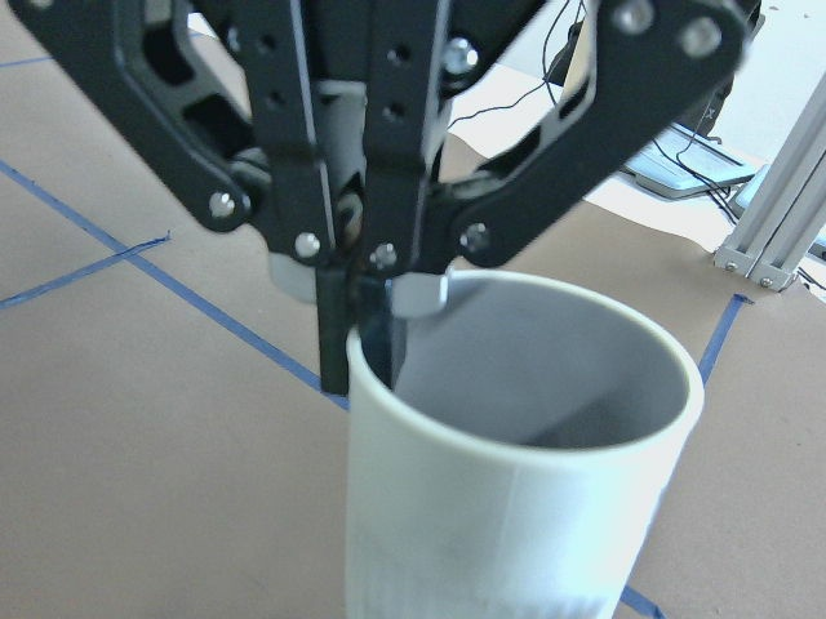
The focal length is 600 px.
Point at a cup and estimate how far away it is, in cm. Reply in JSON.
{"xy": [511, 464], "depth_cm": 11.0}
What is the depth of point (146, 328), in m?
0.40
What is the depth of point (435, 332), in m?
0.17
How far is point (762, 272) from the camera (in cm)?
54.9
